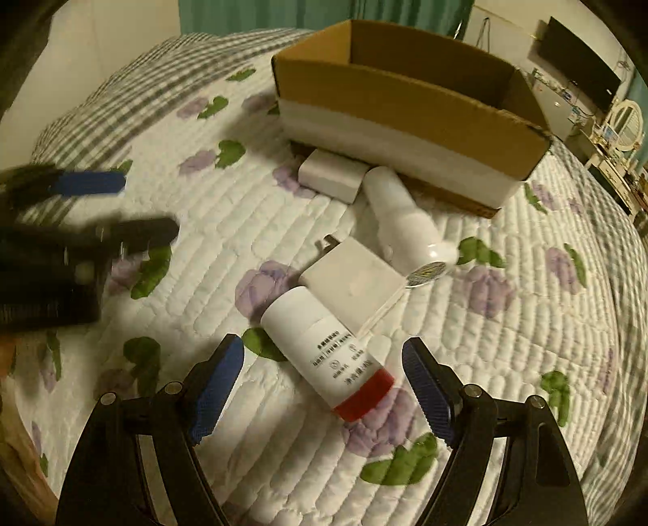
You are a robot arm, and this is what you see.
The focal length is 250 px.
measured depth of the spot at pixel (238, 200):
178 millimeters
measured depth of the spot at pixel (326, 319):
125 millimeters
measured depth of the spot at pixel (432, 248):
143 millimeters
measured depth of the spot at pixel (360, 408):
104 millimeters
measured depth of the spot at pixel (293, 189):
198 millimeters
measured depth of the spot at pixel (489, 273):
159 millimeters
